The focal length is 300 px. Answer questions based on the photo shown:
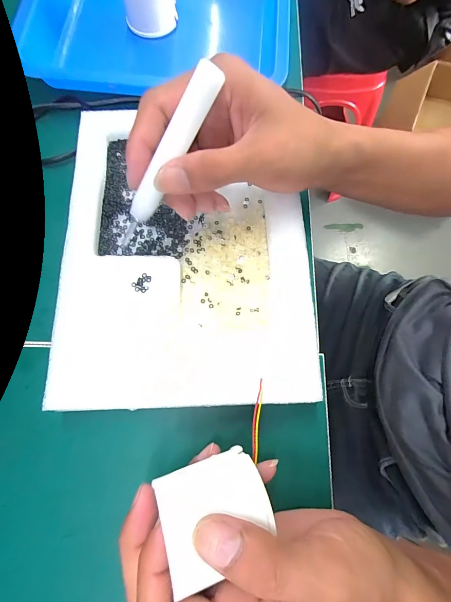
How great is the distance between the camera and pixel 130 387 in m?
0.207

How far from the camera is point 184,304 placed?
0.769ft

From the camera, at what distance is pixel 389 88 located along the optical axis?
3.935ft

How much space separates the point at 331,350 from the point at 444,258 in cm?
94.2

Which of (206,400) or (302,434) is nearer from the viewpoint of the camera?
(206,400)

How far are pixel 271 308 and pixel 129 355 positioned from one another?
111 mm

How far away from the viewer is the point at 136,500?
16.5 cm

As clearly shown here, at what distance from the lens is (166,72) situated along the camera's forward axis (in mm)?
612

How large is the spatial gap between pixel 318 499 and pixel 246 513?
0.304ft

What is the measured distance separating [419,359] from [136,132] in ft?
1.171

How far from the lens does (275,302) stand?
0.771ft

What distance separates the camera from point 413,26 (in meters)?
0.639

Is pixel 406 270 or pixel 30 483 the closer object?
pixel 30 483

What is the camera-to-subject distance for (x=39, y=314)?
24.9 centimetres

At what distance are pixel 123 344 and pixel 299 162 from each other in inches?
6.69

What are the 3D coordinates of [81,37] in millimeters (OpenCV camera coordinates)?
(-258, -472, 543)

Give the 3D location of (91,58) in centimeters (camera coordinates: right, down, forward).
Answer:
(-25.7, -46.4, 58.1)

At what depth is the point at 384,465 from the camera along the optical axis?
36.3cm

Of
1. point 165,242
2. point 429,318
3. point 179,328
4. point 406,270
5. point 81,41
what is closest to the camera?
point 179,328

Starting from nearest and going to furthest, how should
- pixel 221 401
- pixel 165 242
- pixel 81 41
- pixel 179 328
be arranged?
pixel 221 401 → pixel 179 328 → pixel 165 242 → pixel 81 41

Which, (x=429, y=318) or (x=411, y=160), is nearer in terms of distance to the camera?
(x=411, y=160)

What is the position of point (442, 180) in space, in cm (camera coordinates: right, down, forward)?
(19.4, -10.7, 27.1)

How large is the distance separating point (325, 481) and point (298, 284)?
5.62 inches
